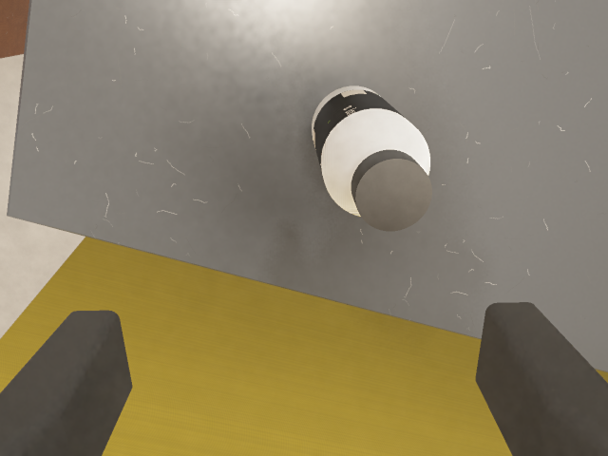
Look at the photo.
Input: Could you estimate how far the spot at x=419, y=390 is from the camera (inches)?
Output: about 20.2 in
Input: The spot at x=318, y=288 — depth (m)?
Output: about 0.347 m
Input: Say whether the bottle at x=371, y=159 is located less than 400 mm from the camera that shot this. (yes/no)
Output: yes
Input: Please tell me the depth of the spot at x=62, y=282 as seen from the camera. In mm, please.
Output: about 484 mm
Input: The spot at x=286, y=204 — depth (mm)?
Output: about 321 mm
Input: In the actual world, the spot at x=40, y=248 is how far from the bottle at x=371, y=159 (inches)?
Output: about 43.3 in
